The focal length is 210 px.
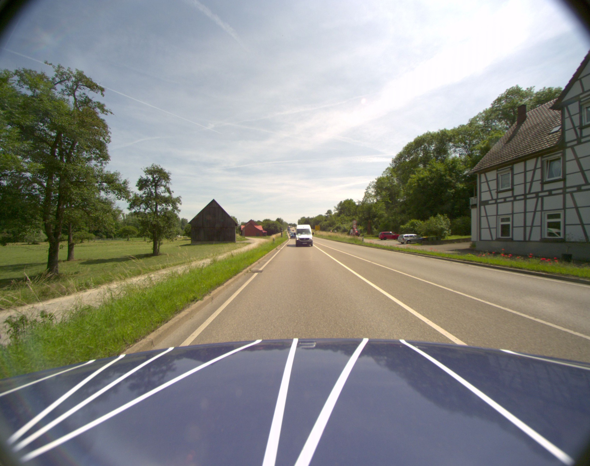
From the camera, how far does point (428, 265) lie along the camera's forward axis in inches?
408

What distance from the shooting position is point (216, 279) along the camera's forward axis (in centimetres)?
690

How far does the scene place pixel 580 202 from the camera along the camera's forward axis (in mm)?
13844

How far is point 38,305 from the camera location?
761cm

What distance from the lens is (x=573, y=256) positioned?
14077 mm

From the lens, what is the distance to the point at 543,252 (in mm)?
15672

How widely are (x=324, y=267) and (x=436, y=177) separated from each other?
153 feet

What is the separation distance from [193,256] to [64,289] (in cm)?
1827

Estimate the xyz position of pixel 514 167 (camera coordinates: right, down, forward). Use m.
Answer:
(18.64, -5.83, 17.70)

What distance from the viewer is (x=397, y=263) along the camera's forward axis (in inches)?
441

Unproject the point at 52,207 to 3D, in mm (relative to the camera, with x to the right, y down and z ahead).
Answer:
(-18020, -2028, 15286)

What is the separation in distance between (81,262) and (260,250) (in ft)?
75.9

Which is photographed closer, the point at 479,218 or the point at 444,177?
the point at 479,218

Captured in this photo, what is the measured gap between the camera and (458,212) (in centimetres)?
4111

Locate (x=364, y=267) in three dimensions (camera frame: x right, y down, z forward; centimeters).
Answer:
(324, 153, 974)

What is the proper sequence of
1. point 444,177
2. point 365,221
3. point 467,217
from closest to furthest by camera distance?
point 467,217 → point 444,177 → point 365,221

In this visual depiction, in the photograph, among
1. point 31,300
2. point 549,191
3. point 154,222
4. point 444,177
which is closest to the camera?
point 31,300

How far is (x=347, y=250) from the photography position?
19.7 m

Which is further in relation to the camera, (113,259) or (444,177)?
(444,177)

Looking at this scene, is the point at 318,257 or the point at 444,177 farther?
the point at 444,177

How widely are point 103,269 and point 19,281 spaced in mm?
4630

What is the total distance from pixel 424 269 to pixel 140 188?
29896mm

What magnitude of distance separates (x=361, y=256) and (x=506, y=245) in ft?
47.1
